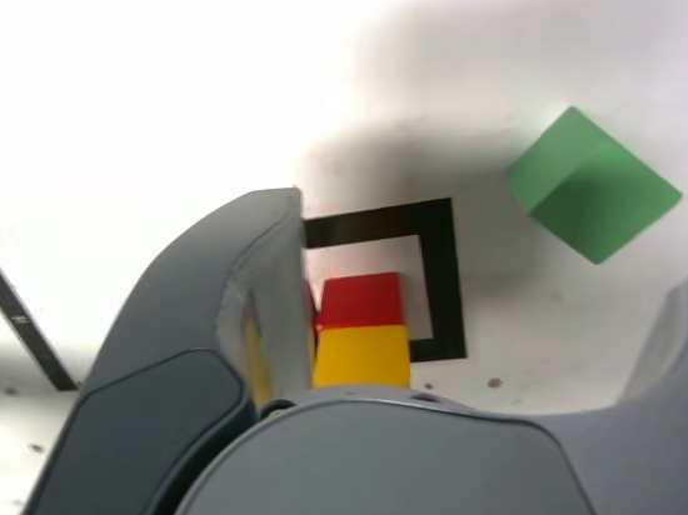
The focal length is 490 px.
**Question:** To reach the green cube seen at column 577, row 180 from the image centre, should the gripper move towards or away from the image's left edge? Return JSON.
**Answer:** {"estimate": "away from"}

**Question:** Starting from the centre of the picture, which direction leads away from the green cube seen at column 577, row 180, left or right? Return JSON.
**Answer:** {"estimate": "left"}

